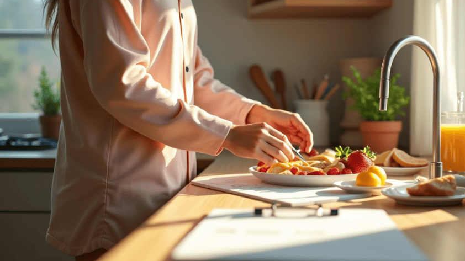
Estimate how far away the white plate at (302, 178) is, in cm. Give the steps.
Endpoints: (249, 171), (355, 179)
Actual span ≈ 23.8 cm
Span in the image = sqrt((355 - 249)^2 + (179 - 171)^2) = 106 px
Focal length ≈ 470 px
Distance from the camera = focal length * actual span / span in the image = 470 * 23.8 / 106 = 105.5 cm
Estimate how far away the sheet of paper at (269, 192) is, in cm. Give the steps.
Endpoints: (192, 182), (370, 195)
Actual span ≈ 37.2 cm
Span in the image = sqrt((370 - 192)^2 + (195 - 182)^2) = 178 px
Distance from the camera = focal length * actual span / span in the image = 470 * 37.2 / 178 = 98.2 cm
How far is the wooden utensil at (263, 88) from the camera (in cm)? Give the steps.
Endpoints: (252, 65), (274, 108)
Actual span ≈ 24.1 cm
Span in the image = sqrt((274 - 252)^2 + (108 - 65)^2) = 48 px
Distance from the camera = focal length * actual span / span in the image = 470 * 24.1 / 48 = 236.0 cm
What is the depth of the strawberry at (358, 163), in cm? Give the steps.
Endpoints: (351, 153), (366, 170)
Actual span ≈ 5.4 cm
Span in the image = sqrt((366 - 351)^2 + (170 - 153)^2) = 23 px
Distance from the camera = focal length * actual span / span in the image = 470 * 5.4 / 23 = 110.3 cm
